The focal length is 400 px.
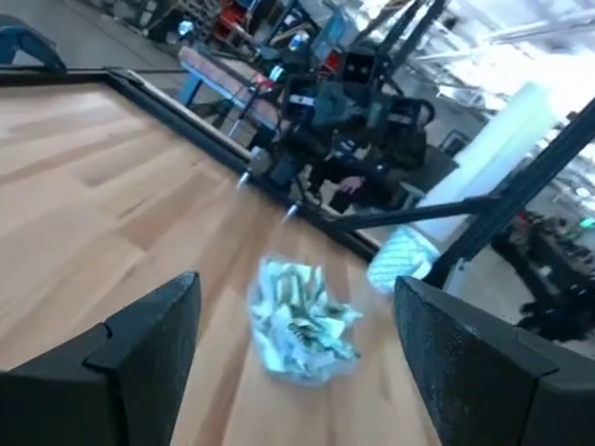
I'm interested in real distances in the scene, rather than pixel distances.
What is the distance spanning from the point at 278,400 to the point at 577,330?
72.7cm

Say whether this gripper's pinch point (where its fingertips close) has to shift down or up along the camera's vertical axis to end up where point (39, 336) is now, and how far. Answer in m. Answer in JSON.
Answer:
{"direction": "down", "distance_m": 0.054}

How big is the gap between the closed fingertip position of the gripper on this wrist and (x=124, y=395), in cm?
5.7

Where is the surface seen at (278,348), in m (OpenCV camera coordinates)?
(-0.018, 0.113, 0.360)

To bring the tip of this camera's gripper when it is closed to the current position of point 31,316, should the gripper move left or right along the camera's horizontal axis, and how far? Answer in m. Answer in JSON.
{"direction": "left", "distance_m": 0.182}

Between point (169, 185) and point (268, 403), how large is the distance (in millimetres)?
329

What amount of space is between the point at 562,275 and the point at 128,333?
0.992 meters

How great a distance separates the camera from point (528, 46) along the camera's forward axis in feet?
13.329

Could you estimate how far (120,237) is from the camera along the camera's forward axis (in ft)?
1.262

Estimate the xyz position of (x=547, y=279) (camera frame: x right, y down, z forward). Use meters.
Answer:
(0.530, 0.121, 0.892)

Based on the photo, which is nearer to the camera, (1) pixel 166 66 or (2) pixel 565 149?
(2) pixel 565 149

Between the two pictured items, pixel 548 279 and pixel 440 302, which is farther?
pixel 548 279

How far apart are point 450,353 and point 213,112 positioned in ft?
6.071

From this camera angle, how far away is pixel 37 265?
0.293 meters

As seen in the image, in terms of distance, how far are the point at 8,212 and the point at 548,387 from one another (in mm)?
380

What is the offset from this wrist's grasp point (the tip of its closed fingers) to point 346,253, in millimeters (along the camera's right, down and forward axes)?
(87, 36, 641)

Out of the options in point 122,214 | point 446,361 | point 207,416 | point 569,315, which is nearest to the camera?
point 446,361

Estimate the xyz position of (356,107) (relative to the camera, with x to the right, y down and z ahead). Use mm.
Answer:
(77, -155, 547)

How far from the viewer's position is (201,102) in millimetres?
1831

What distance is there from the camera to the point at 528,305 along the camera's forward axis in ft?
2.829

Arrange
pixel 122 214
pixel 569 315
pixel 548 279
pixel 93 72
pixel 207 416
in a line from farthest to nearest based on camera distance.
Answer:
pixel 548 279 → pixel 569 315 → pixel 93 72 → pixel 122 214 → pixel 207 416

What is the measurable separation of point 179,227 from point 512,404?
435 mm

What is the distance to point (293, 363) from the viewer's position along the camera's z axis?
1.167ft

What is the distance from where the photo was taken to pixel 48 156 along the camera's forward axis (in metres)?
0.416

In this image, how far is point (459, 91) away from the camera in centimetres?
390.7

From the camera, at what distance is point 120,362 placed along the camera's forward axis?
0.060 metres

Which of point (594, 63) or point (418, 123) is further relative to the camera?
point (594, 63)
